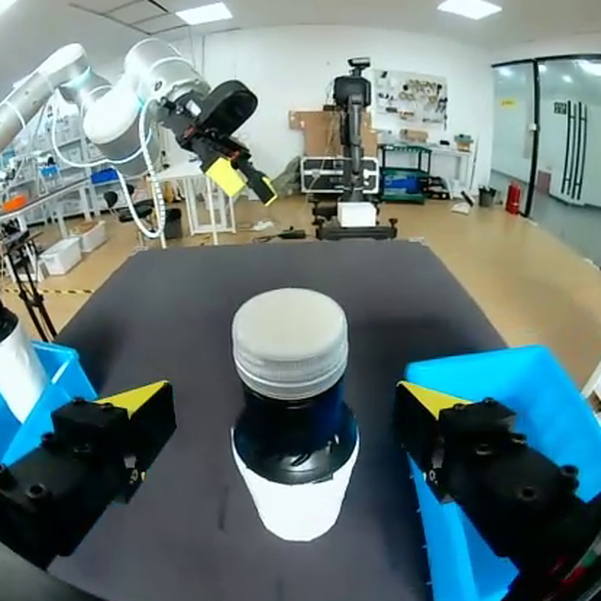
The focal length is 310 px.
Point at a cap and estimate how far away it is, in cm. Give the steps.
Location: (287, 332)
Opposite edges: (233, 343), (346, 343)
Size in pixels = 346 - 233 = 113 px
True size ~ 3.6 cm
Depth = focal length * true size / size in pixels = 310 * 3.6 / 113 = 9.9 cm
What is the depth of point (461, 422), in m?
0.068
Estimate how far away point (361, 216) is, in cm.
245.0
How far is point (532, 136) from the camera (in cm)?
301.2
